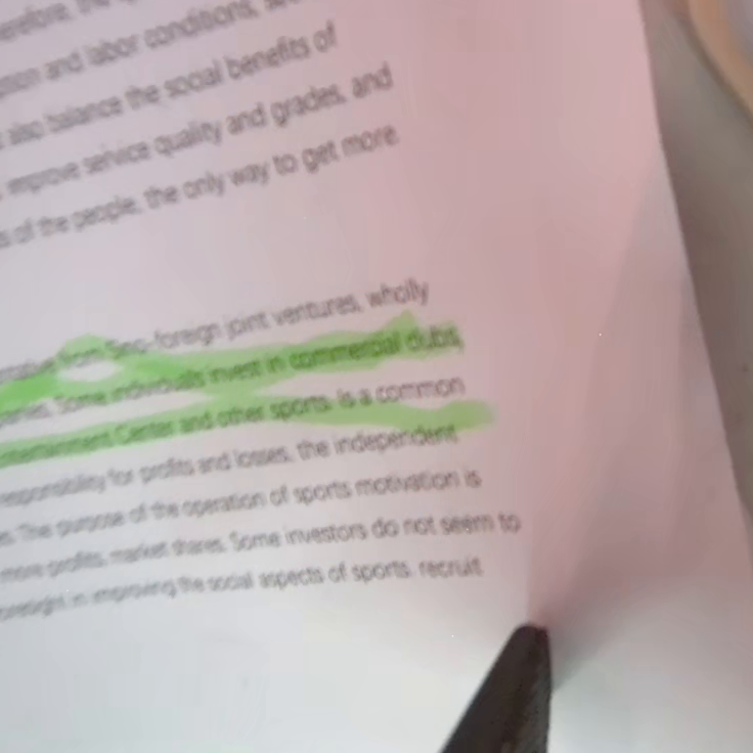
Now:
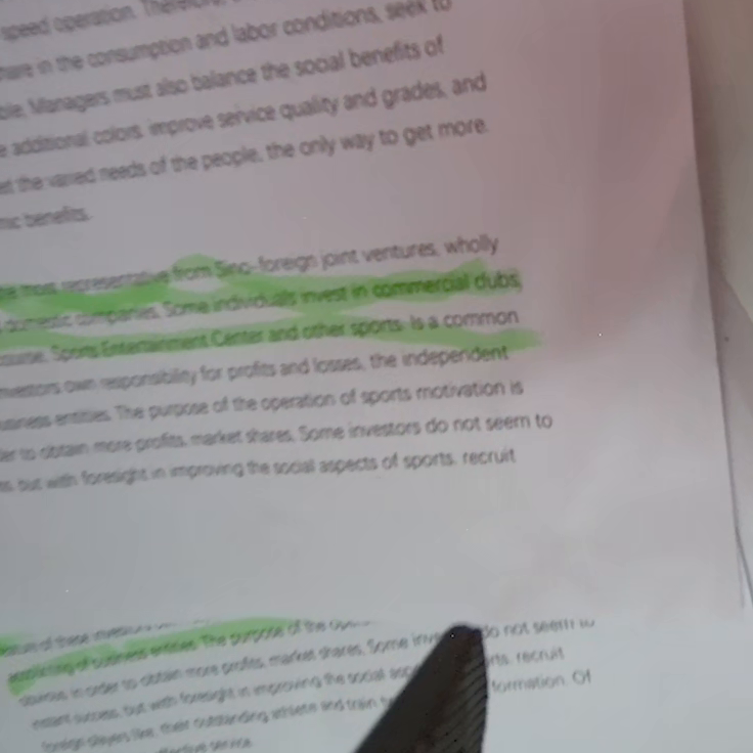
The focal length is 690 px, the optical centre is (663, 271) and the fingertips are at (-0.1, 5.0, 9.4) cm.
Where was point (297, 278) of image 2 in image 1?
[201, 354]
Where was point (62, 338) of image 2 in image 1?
out of view
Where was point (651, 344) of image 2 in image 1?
[625, 414]
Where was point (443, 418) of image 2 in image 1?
[391, 519]
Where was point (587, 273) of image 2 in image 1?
[538, 324]
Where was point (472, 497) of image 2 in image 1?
[435, 615]
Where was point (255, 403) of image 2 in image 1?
[176, 509]
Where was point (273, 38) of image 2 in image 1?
[135, 54]
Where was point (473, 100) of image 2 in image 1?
[378, 102]
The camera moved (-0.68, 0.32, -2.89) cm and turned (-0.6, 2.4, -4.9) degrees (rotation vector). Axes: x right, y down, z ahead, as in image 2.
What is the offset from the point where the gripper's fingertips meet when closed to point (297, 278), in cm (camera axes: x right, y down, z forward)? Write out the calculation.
Match in image 1: (201, 354)
Lens distortion: small
Without the rotation = (201, 354) rotated by (0.6, -2.4, 4.9) degrees = (153, 307)
Shift in x = 153 - 297 = -144 px
Pixels from centre = 153 - 663 = -510 px
Depth = (focal length * move right - pixels from centre * move ahead) / shift = (690 * (-0.68) - (-510) * (-2.89)) / (-144) = (-469.2 - 1473.9) / (-144) = -1943.1 / (-144) = 13.5 cm
Right of the camera = (x - centre x) * depth / focal length = (297 - 663) * 13.5 / 690 = -7.2 cm
Down from the camera = (y - centre y) * depth / focal length = (278 - 271) * 13.5 / 690 = 0.1 cm
From the fingertips = (right, down, depth) - fingertips = (-7.2, 0.1, 13.5) - (-0.1, 5.0, 9.4) = (-7.1, -4.9, 4.1) cm
Would closing now pinch that exact spot? no
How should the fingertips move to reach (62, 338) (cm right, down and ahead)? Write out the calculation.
Match in image 1: out of view, so can't triangulate
Estimated depth ≈ 14.1 cm
Right of the camera = (x - centre x) * depth / focal length = (62 - 663) * 14.1 / 690 = -12.3 cm
Down from the camera = (y - centre y) * depth / focal length = (338 - 271) * 14.1 / 690 = 1.4 cm
From the fingertips = (right, down, depth) - fingertips = (-12.3, 1.4, 14.1) - (-0.1, 5.0, 9.4) = (-12.2, -3.6, 4.7) cm
Would closing now pinch that exact spot? no
